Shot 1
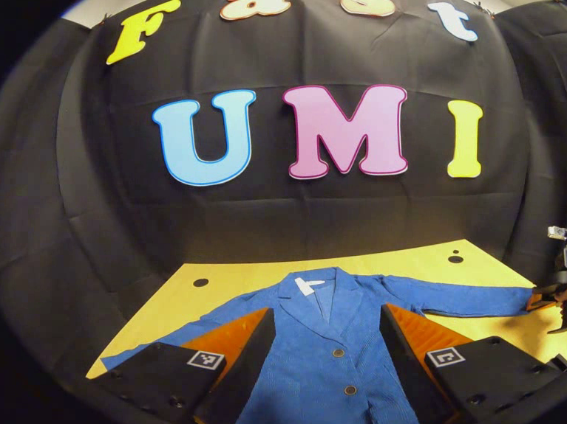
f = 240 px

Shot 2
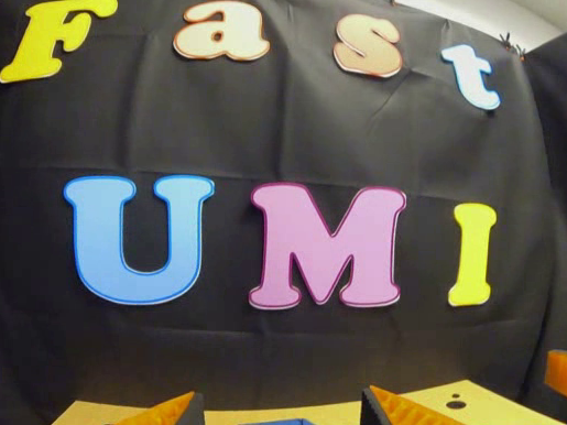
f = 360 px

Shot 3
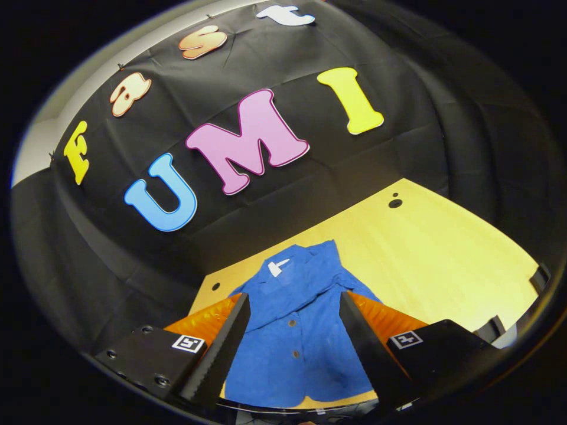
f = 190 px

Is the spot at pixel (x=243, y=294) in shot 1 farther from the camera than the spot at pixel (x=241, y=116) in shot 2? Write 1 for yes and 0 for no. 0
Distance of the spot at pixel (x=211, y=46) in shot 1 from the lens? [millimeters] Roughly 505 millimeters.
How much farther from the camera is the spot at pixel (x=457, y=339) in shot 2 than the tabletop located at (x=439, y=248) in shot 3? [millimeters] 459 millimeters.
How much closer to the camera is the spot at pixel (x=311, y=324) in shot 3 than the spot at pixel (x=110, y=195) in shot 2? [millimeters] 298 millimeters.
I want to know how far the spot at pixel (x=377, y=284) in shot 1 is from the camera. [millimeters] Roughly 518 millimeters.
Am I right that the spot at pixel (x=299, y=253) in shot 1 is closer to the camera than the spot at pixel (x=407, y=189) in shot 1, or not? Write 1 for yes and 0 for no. 0
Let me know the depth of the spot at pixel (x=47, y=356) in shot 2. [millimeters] Roughly 617 millimeters.
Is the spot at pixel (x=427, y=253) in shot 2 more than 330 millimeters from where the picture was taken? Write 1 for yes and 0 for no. 1
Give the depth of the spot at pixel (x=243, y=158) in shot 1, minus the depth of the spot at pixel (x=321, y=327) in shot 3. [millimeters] 285 millimeters.
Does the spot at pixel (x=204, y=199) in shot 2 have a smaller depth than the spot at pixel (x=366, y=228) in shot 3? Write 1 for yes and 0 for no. 0
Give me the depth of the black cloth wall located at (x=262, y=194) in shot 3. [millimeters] Roughly 705 millimeters.
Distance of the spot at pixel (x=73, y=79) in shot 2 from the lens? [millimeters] Roughly 658 millimeters.
